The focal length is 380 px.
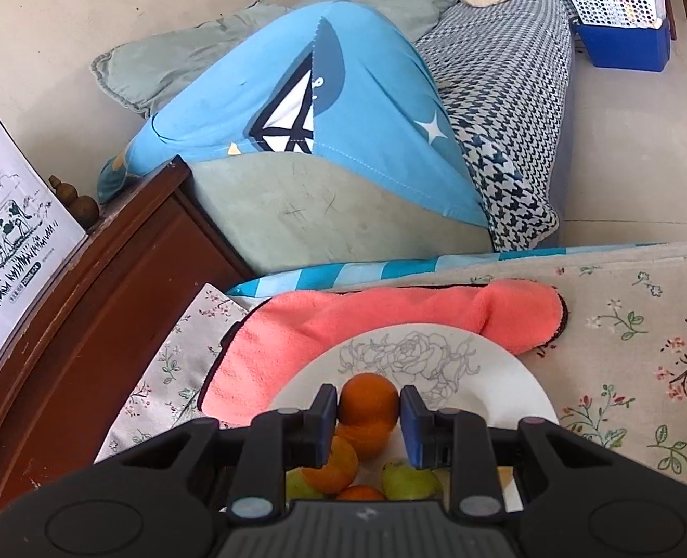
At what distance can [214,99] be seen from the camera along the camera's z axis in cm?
31.9

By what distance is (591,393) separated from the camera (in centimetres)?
17.7

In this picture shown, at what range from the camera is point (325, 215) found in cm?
37.6

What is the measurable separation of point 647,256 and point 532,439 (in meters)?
0.227

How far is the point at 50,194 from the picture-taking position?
350 mm

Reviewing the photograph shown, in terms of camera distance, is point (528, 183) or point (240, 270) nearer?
point (528, 183)

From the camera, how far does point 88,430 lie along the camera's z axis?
0.330 m

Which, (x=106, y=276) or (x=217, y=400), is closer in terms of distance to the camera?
(x=217, y=400)

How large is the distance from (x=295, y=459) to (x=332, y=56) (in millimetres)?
254

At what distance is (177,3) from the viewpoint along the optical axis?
755 mm

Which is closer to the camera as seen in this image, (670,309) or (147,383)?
(670,309)

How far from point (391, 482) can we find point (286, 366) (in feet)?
0.465

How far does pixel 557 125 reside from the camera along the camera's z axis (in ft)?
2.173

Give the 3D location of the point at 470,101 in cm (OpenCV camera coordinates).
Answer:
(15.2, -22.0, 42.0)

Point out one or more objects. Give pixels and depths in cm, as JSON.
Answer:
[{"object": "plate", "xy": [517, 385], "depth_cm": 18.7}, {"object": "small orange", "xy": [369, 403], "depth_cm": 12.9}, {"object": "green fruit", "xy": [410, 480], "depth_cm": 16.7}]

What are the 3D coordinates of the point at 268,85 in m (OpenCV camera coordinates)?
(-0.062, -0.158, 0.283)

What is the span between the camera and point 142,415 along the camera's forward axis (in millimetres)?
352

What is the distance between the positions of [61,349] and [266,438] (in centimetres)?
36.5
